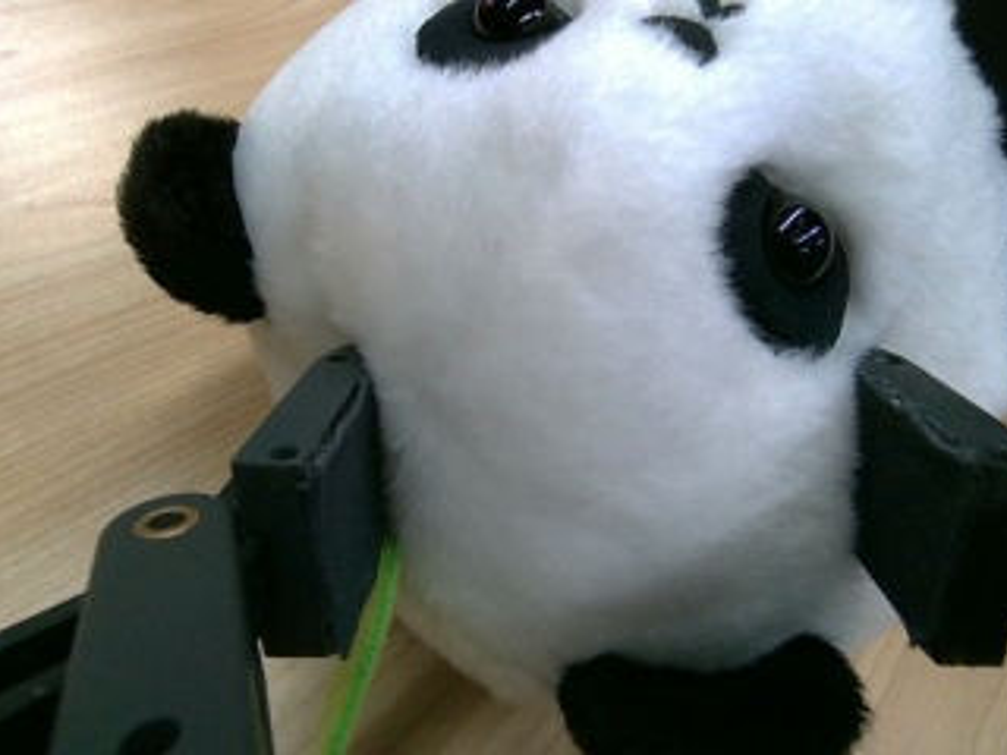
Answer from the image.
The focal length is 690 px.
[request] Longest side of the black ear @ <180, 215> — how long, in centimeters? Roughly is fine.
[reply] 3cm
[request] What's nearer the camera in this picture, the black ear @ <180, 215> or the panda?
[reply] The panda
